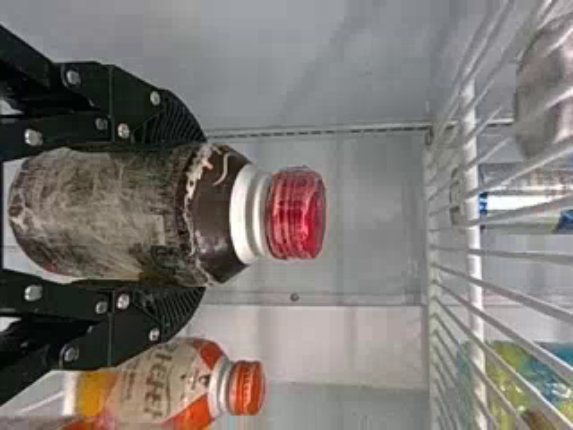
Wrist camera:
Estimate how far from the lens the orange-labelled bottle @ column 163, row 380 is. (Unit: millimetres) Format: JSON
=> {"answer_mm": 279}
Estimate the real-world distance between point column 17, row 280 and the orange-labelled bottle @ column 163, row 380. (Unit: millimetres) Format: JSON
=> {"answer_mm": 210}
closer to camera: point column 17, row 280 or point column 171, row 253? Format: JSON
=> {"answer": "point column 17, row 280"}
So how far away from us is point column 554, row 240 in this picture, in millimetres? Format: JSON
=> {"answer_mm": 386}
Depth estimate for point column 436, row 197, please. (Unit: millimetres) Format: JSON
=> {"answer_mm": 361}
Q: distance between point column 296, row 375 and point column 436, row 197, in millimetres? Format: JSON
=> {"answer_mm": 239}
